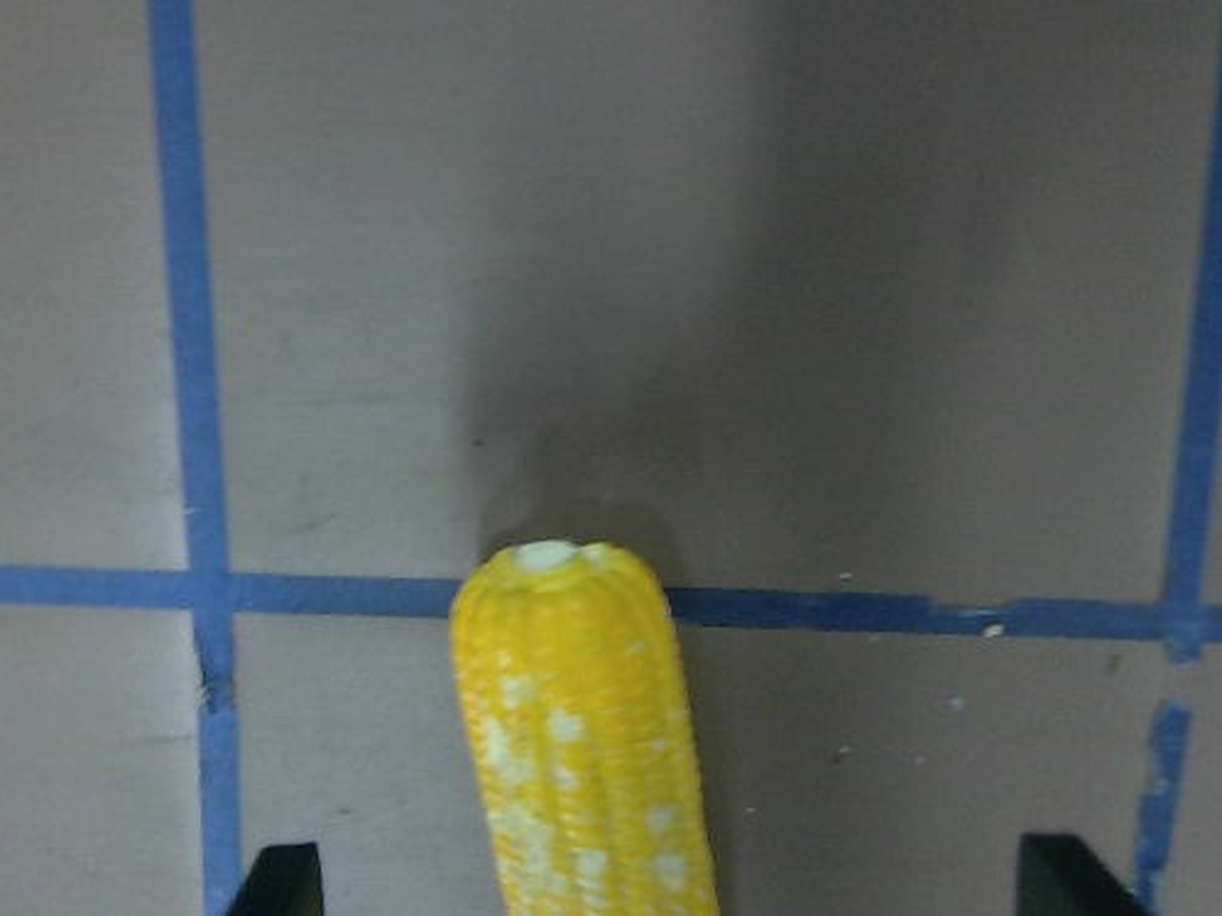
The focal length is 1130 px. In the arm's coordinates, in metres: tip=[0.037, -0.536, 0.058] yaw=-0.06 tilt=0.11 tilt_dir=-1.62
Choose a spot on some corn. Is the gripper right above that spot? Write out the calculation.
Corn: pixel (562, 633)
Where the gripper would land: (633, 675)
Gap right in the image ≈ -0.014 m
Gap up in the image ≈ 0.009 m
Image right, in the arm's axes = (cos(yaw), sin(yaw)) = (cos(-0.06), sin(-0.06)) = (0.998, -0.060)
Image up, in the arm's axes = (-sin(yaw), cos(yaw)) = (0.060, 0.998)
Move = gap right × image right + gap up × image up = -0.014 × (0.998, -0.060) + 0.009 × (0.060, 0.998) = (-0.013, 0.010) m
Goal = tip + move = (0.037, -0.536) + (-0.013, 0.010) = (0.024, -0.526) m
Length of the move = √((-0.013)² + 0.010²) = 0.016 m
Lined up (within 0.02 m)? 0.016 < 0.02, so yes
